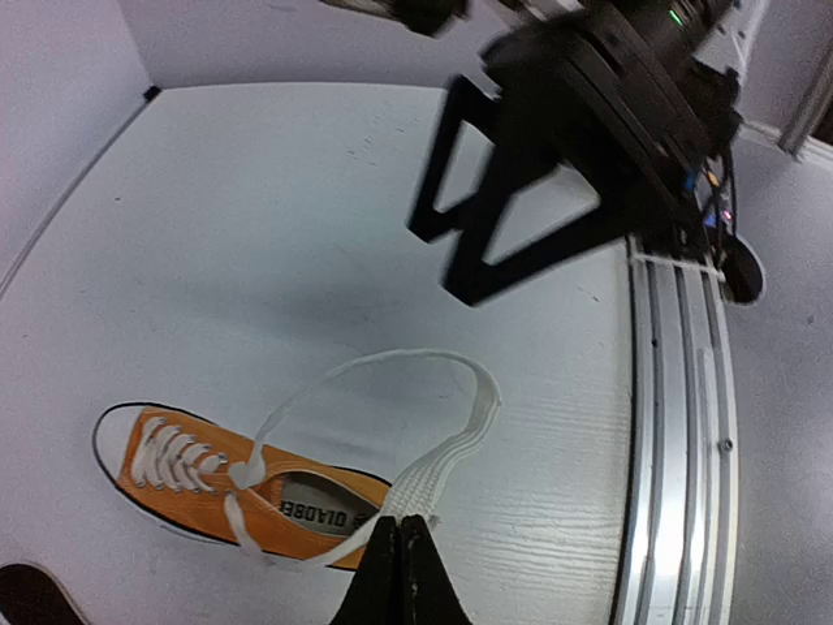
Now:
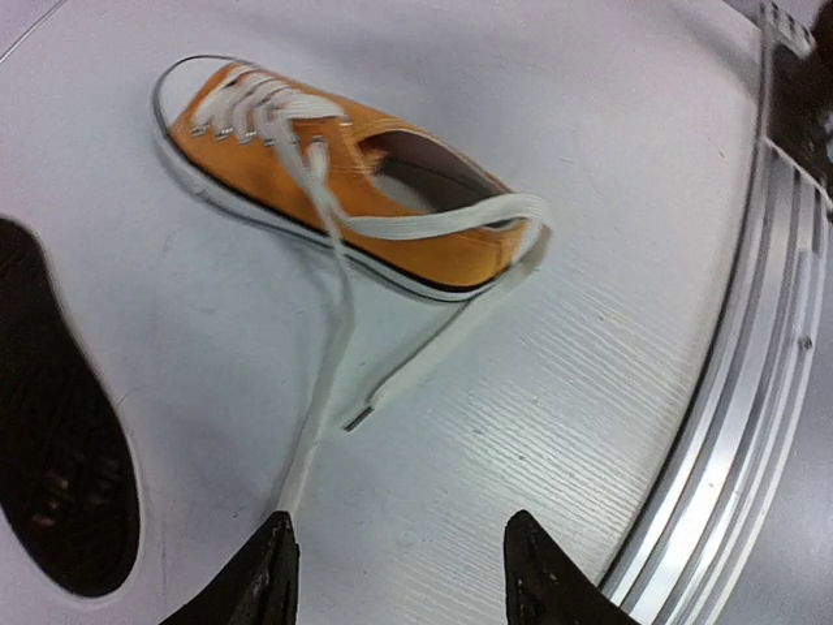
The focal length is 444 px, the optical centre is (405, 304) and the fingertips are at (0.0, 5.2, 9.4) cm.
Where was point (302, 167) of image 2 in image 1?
[226, 515]
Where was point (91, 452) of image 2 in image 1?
out of view
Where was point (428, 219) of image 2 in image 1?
[324, 556]
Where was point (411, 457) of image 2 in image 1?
out of view
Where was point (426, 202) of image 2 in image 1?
[329, 497]
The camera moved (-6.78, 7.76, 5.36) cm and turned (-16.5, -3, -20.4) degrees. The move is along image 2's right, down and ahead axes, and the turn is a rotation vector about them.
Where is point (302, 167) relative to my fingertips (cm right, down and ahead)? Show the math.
Same point in image 1: (226, 515)
Lens distortion: too large to triangulate
Estimated depth ≈ 20.4 cm
Right of the camera ≈ -5.0 cm
Down from the camera ≈ -6.6 cm
From the fingertips = (right, down, depth) - fingertips = (-5.0, -6.6, 20.4) - (0.0, 5.2, 9.4) = (-5.0, -11.8, 11.0) cm
Would closing now pinch that exact spot? no
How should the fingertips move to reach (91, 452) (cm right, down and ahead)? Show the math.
Same point in image 1: out of view, so can't triangulate
Estimated depth ≈ 17.5 cm
Right of the camera ≈ -15.7 cm
Down from the camera ≈ 7.4 cm
From the fingertips = (right, down, depth) - fingertips = (-15.7, 7.4, 17.5) - (0.0, 5.2, 9.4) = (-15.7, 2.2, 8.1) cm
Would closing now pinch that exact spot? no
